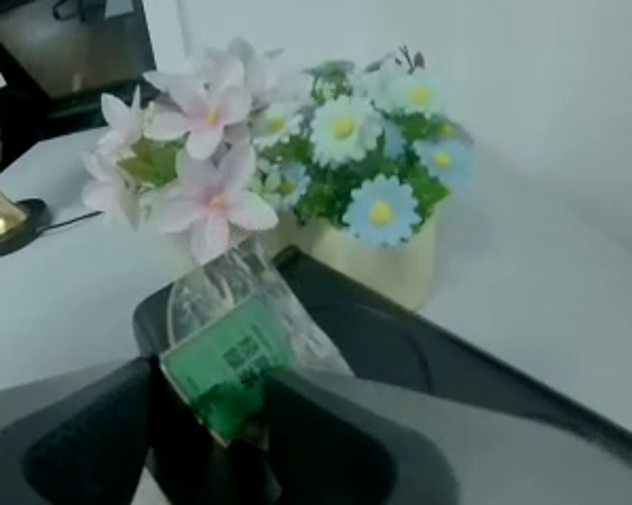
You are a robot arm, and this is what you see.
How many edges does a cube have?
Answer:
12 edges
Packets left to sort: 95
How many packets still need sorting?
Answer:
95 packets
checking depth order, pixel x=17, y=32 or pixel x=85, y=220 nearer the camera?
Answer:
Pixel x=85, y=220.
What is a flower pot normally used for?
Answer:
Holding plants or flowers
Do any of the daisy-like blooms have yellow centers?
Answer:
Yes, the daisy-like blooms have yellow centers.
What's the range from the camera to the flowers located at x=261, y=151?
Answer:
176 mm.
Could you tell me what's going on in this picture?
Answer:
A dark gripper is holding a clear packet with a green label over a black object, with pink, white and blue flowers behind it on a white surface.
